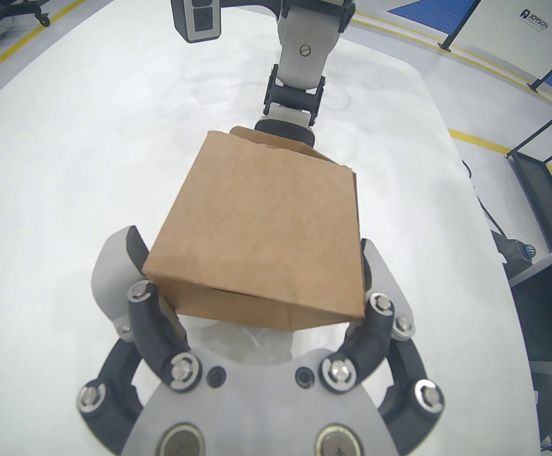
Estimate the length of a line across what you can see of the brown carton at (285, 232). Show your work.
Physical size ≈ 8.1 cm
Endpoints: (169, 213), (359, 245)
Size in the image = √((359 − 169)² + (245 − 213)²) = 193 px
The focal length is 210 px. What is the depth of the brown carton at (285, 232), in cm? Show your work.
Depth = focal length × physical size / size in the image = 210 × 8.1 / 193 = 8.8 cm
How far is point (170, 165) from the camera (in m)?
0.188
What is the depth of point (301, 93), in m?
0.182
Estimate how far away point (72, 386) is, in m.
0.109
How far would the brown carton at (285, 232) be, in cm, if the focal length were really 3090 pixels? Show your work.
Depth = focal length × physical size / size in the image = 3090 × 8.1 / 193 = 129.7 cm
